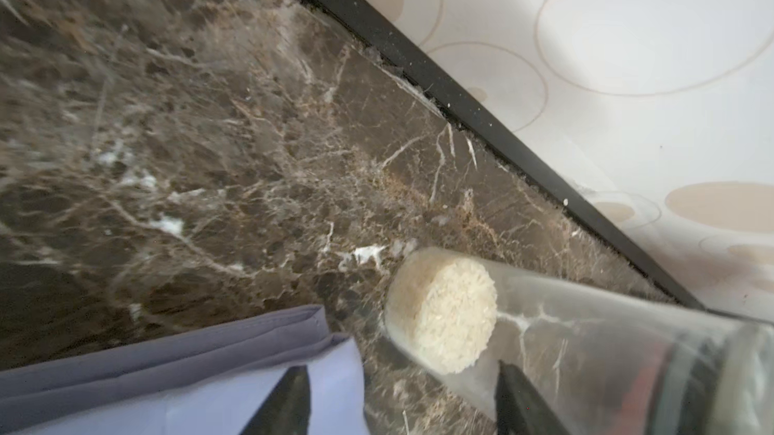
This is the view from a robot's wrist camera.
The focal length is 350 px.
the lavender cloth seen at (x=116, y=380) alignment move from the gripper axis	4.3in left, 1.4in down
